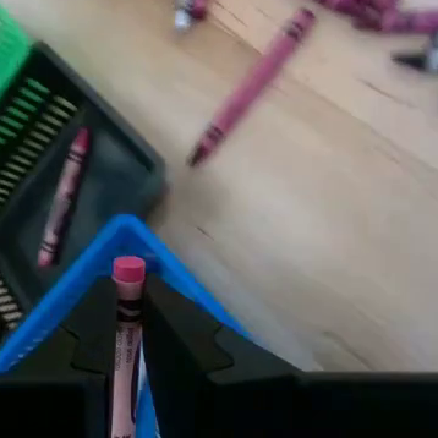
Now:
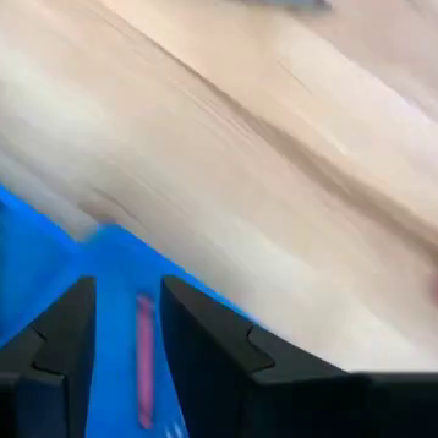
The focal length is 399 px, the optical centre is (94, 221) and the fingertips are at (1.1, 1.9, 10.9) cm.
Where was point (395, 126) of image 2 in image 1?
out of view
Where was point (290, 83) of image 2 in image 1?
out of view
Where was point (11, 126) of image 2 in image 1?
[230, 237]
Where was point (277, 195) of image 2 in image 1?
out of view
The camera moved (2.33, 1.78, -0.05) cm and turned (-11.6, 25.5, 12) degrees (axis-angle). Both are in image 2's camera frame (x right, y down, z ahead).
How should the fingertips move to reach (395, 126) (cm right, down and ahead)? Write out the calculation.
Same point in image 1: out of view, so can't triangulate
Depth by eye ≈ 19.1 cm
Right of the camera ≈ 14.6 cm
Down from the camera ≈ -4.6 cm
Offset = (right, down, depth) - fingertips = (14.6, -4.6, 19.1) - (1.1, 1.9, 10.9) = (13.5, -6.5, 8.2) cm
If I closed now, would that point be between the fingertips? no
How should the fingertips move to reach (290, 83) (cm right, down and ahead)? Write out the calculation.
Same point in image 1: out of view, so can't triangulate
Depth by eye ≈ 19.3 cm
Right of the camera ≈ 9.6 cm
Down from the camera ≈ -6.8 cm
Offset = (right, down, depth) - fingertips = (9.6, -6.8, 19.3) - (1.1, 1.9, 10.9) = (8.5, -8.7, 8.4) cm
If I closed now, would that point be between the fingertips? no
